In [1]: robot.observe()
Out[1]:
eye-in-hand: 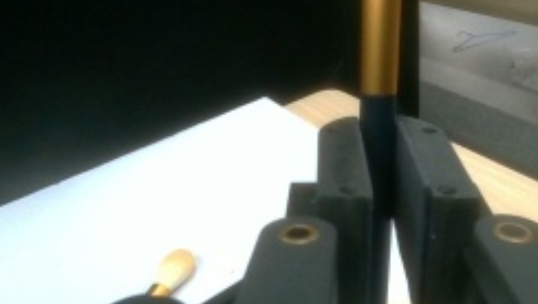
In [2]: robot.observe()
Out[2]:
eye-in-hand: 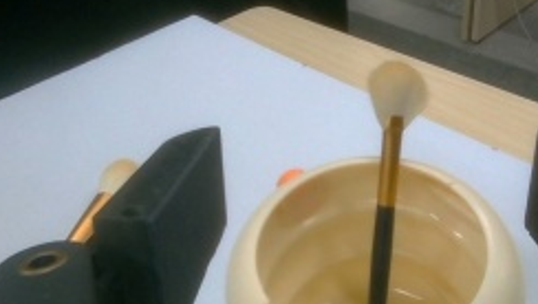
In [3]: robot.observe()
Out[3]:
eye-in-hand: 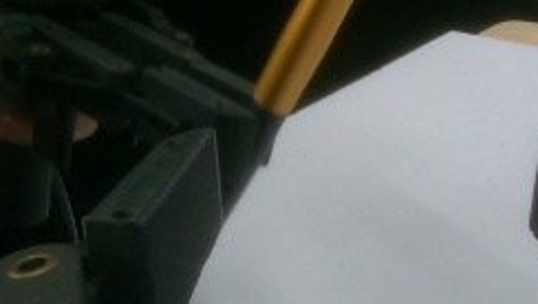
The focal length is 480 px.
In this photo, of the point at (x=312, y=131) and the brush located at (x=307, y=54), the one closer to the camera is the brush located at (x=307, y=54).
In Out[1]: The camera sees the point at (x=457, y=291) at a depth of 76 mm.
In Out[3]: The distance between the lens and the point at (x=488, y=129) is 397 mm.
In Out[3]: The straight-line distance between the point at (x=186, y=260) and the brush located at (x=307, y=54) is 72 mm.
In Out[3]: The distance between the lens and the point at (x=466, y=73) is 492 mm.
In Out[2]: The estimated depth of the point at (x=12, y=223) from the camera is 354 mm.
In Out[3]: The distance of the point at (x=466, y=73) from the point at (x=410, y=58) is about 94 mm.
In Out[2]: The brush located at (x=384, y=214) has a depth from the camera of 181 mm.
